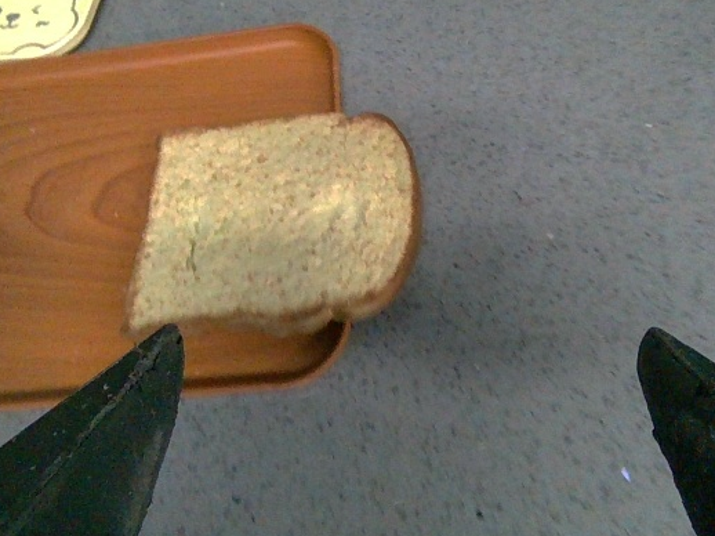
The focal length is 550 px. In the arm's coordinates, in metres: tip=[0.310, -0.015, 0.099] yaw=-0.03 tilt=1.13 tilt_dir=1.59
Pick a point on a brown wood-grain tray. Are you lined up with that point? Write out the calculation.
Brown wood-grain tray: pixel (42, 147)
Spot straight below the gripper: (417, 485)
Gap right in the image: about -0.224 m
Gap up in the image: about 0.187 m
Image right, in the arm's axes = (cos(yaw), sin(yaw)) = (cos(-0.03), sin(-0.03)) = (1.000, -0.030)
Image up, in the arm's axes = (-sin(yaw), cos(yaw)) = (0.030, 1.000)
Move = gap right * image right + gap up * image up = -0.224 * (1.000, -0.030) + 0.187 * (0.030, 1.000) = (-0.218, 0.194) m
Goal = tip + move = (0.310, -0.015) + (-0.218, 0.194) = (0.092, 0.179) m
Length of the move = sqrt((-0.218)^2 + 0.194^2) = 0.292 m
Lined up (within 0.02 m)? 0.292 >= 0.02, so no
